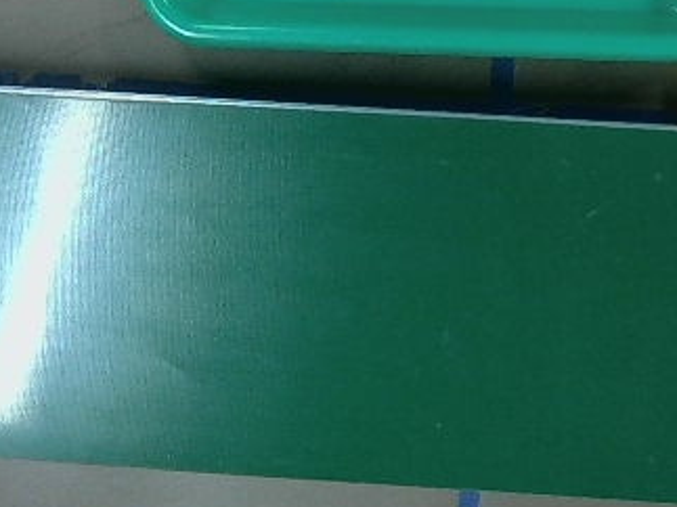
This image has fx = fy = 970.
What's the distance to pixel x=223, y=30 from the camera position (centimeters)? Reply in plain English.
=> In this image, the depth of pixel x=223, y=30 is roughly 41.0 cm.
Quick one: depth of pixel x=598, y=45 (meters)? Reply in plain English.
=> The camera sees pixel x=598, y=45 at a depth of 0.393 m.
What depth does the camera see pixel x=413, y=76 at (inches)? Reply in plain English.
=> The distance between the lens and pixel x=413, y=76 is 16.9 in.
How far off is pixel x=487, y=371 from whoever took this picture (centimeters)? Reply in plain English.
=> Measured from the camera, pixel x=487, y=371 is 38.3 cm away.
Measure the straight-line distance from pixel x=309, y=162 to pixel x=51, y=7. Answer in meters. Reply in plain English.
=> The actual distance between pixel x=309, y=162 and pixel x=51, y=7 is close to 0.156 m.
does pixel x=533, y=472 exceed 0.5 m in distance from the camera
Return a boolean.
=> false
